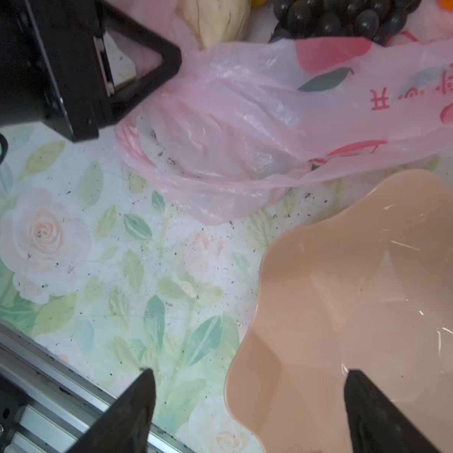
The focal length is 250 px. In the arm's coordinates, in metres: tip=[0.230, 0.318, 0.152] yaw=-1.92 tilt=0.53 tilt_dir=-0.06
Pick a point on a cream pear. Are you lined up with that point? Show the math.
Cream pear: at (213, 19)
Going straight down, the gripper lands at: (268, 318)
Gap right in the image ~ -0.042 m
Gap up in the image ~ 0.220 m
Image right, in the arm's axes = (cos(yaw), sin(yaw)) = (cos(-1.92), sin(-1.92)) = (-0.342, -0.940)
Image up, in the arm's axes = (-sin(yaw), cos(yaw)) = (0.940, -0.342)
Move = gap right * image right + gap up * image up = -0.042 * (-0.342, -0.940) + 0.220 * (0.940, -0.342) = (0.221, -0.036) m
New position = tip + move = (0.230, 0.318) + (0.221, -0.036) = (0.451, 0.282) m
Length of the move = sqrt(0.221**2 + (-0.036)**2) = 0.224 m
Lined up (within 0.02 m)? 0.224 >= 0.02, so no
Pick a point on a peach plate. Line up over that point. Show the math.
Peach plate: at (445, 293)
Going straight down, the gripper lands at: (268, 318)
Gap right in the image ~ 0.146 m
Gap up in the image ~ 0.012 m
Image right, in the arm's axes = (cos(yaw), sin(yaw)) = (cos(-1.92), sin(-1.92)) = (-0.342, -0.940)
Image up, in the arm's axes = (-sin(yaw), cos(yaw)) = (0.940, -0.342)
Move = gap right * image right + gap up * image up = 0.146 * (-0.342, -0.940) + 0.012 * (0.940, -0.342) = (-0.039, -0.141) m
New position = tip + move = (0.230, 0.318) + (-0.039, -0.141) = (0.191, 0.177) m
Length of the move = sqrt((-0.039)**2 + (-0.141)**2) = 0.146 m
Lined up already (within 0.02 m)? 0.146 >= 0.02, so no
